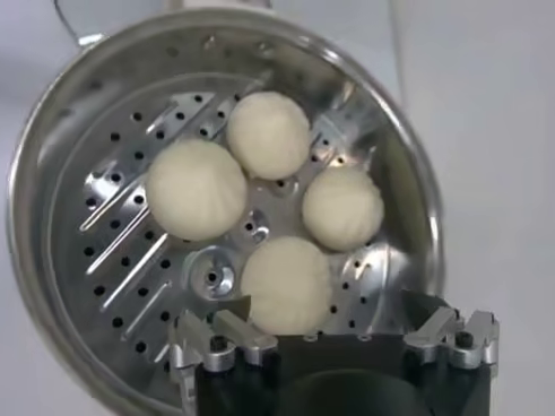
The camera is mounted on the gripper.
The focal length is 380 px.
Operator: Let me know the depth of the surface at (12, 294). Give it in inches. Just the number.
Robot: 15.0
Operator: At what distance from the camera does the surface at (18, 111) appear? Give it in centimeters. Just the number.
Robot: 42.8
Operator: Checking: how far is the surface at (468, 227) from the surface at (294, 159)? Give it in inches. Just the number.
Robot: 12.8
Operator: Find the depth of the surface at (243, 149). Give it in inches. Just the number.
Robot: 11.9
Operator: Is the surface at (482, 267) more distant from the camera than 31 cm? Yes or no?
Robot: Yes
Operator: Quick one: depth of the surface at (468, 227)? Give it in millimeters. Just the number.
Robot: 501
